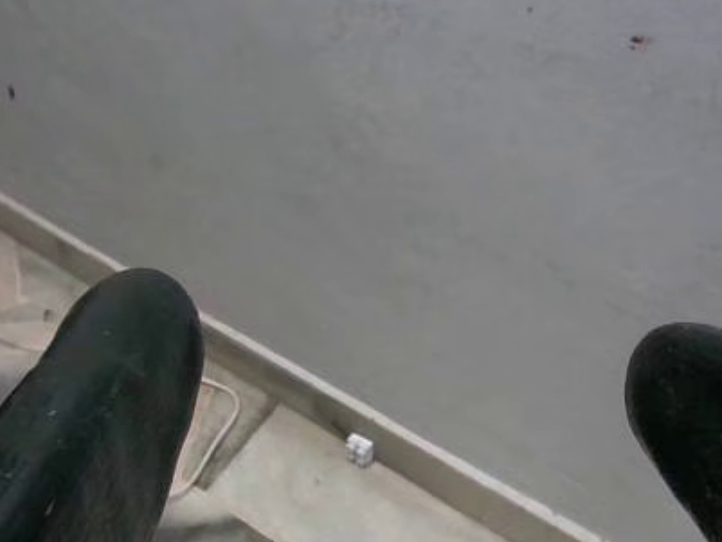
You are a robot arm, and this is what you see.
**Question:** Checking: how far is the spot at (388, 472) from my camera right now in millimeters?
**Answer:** It's about 954 millimeters away.

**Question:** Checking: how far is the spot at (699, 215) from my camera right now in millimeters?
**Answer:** It's about 581 millimeters away.

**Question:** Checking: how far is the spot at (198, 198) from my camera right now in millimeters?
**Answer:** It's about 919 millimeters away.

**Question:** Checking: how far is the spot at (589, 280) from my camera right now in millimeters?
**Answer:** It's about 666 millimeters away.

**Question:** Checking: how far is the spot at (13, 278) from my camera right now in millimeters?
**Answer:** It's about 1154 millimeters away.

